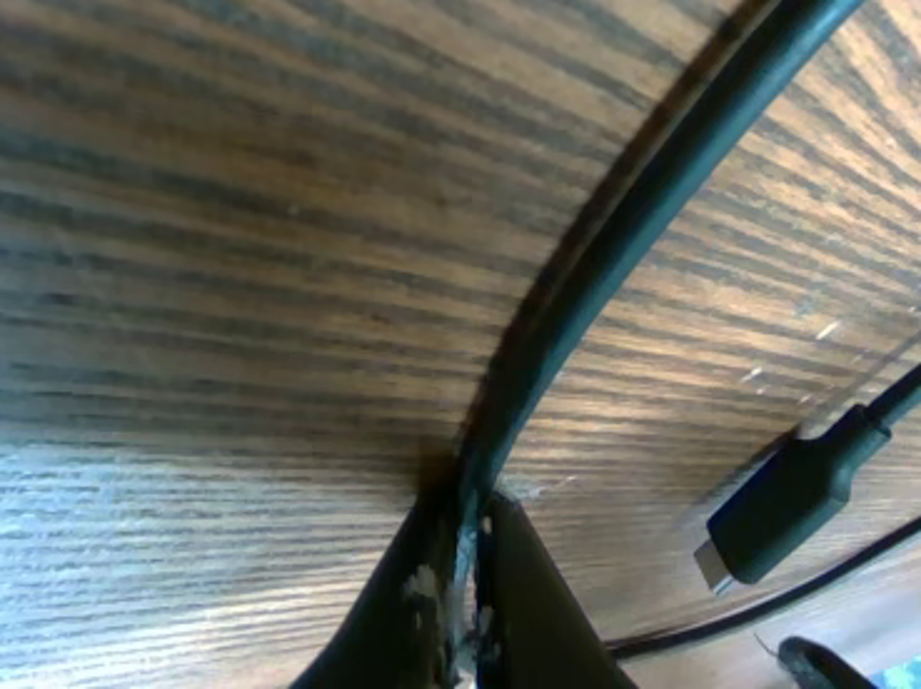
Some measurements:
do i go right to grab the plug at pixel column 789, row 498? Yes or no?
yes
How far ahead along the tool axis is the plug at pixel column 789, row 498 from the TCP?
Close to 0.9 inches.
